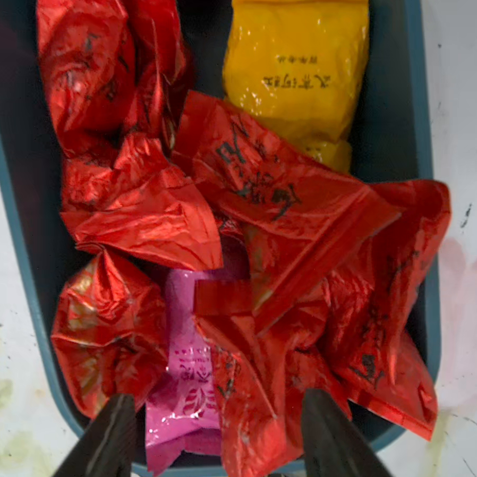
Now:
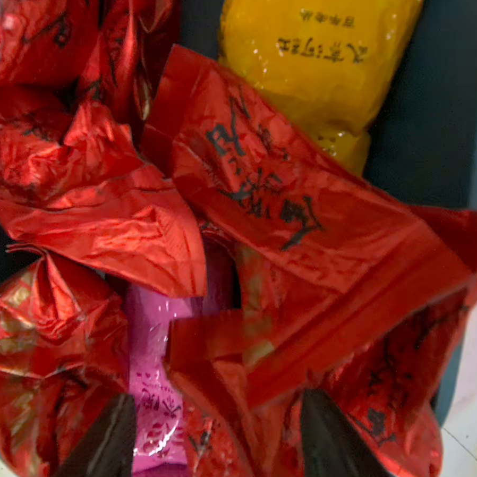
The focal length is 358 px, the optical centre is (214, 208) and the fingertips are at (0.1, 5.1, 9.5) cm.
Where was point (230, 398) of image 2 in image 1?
[244, 337]
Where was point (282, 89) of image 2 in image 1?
[271, 113]
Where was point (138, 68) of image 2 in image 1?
[165, 110]
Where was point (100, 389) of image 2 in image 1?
[146, 355]
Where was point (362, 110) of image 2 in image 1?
[335, 123]
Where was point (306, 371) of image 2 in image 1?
[293, 300]
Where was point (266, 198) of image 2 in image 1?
[262, 190]
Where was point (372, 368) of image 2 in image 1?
[362, 323]
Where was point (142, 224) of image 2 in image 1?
[172, 217]
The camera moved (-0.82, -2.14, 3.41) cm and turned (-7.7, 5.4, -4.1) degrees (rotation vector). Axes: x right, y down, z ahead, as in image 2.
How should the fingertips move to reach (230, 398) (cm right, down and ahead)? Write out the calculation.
Match in image 1: (244, 337)
Lens distortion: small
Without the rotation = (244, 337) rotated by (7.7, -5.4, 4.1) degrees = (202, 285)
Shift in y = 285 - 398 = -113 px
Pixels from centre = 285 - 208 = 77 px
Depth = (focal length * move down - pixels from centre * move ahead) / shift = (358 * (-2.14) - 77 * 3.41) / (-113) = (-766.12 - 262.57) / (-113) = -1028.69 / (-113) = 9.1 cm
Right of the camera ≈ 0.4 cm
Down from the camera ≈ 4.5 cm
Offset = (right, down, depth) - fingertips = (0.4, 4.5, 9.1) - (0.1, 5.1, 9.5) = (0.3, -0.6, -0.4) cm
If I closed now, would that point be between the fingertips? yes
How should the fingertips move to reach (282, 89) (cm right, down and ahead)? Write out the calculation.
Match in image 1: (271, 113)
Lens distortion: small
Without the rotation = (271, 113) rotated by (7.7, -5.4, 4.1) degrees = (247, 64)
Shift in x = 247 - 282 = -35 px
Pixels from centre = 247 - 214 = 33 px
Depth = (focal length * move right - pixels from centre * move ahead) / shift = (358 * (-0.82) - 33 * 3.41) / (-35) = (-293.56 - 112.53) / (-35) = -406.09 / (-35) = 11.6 cm
Right of the camera ≈ 2.2 cm
Down from the camera ≈ -3.6 cm
Offset = (right, down, depth) - fingertips = (2.2, -3.6, 11.6) - (0.1, 5.1, 9.5) = (2.1, -8.7, 2.1) cm
If I closed now, would that point be between the fingertips? no
